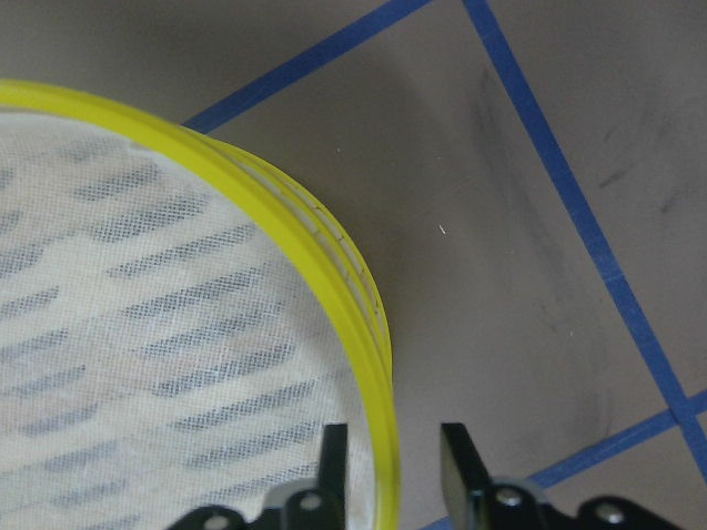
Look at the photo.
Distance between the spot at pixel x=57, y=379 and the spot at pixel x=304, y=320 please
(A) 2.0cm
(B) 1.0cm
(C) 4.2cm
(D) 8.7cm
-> D
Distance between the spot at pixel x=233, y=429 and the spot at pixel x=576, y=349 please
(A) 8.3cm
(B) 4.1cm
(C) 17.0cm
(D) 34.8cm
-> C
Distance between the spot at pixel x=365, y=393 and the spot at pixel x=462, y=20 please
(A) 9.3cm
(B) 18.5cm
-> B
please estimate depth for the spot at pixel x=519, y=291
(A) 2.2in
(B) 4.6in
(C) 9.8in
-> C
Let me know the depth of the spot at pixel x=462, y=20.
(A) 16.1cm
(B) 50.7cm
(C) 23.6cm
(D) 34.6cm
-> C
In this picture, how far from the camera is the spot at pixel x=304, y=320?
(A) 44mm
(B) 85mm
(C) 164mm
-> C
